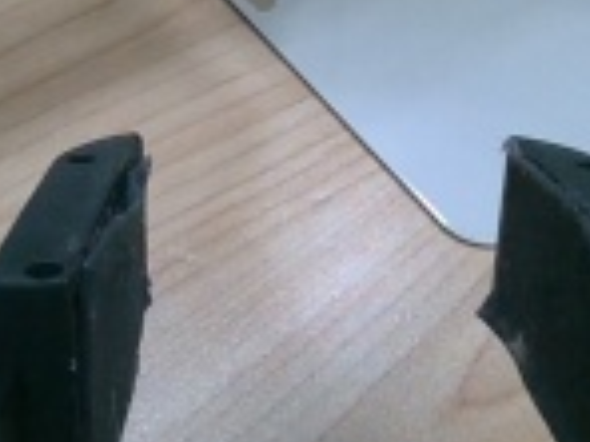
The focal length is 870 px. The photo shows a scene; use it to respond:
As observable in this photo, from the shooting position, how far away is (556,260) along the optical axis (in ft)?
0.293

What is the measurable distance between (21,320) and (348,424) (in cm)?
8.3

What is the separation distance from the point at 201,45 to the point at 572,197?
0.128 metres

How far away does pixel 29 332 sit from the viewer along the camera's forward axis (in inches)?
2.77

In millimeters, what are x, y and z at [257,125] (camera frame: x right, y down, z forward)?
(-8, -20, 184)

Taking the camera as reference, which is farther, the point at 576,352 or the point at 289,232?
the point at 289,232

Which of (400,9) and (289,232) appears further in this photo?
(400,9)

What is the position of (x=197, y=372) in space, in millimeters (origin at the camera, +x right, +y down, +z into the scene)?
(-17, 25, 147)

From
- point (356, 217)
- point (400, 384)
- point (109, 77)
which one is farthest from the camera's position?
point (109, 77)

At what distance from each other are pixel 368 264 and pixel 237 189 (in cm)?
3.1

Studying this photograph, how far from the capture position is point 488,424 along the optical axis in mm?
144

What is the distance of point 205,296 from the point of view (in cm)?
15.6

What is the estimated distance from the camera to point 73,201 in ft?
0.273

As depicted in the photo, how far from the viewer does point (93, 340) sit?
0.075m

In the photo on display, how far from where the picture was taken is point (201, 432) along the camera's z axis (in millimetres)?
141

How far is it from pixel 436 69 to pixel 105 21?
79mm

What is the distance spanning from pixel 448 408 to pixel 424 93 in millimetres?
74

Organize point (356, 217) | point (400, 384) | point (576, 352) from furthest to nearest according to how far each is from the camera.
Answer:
point (356, 217) > point (400, 384) > point (576, 352)

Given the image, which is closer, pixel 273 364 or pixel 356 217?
pixel 273 364

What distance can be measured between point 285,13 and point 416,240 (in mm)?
72

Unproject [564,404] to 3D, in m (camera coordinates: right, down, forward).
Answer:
(0.026, 0.018, 0.089)

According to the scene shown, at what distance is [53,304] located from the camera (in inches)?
2.75

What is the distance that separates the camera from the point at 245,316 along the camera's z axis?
0.507 ft
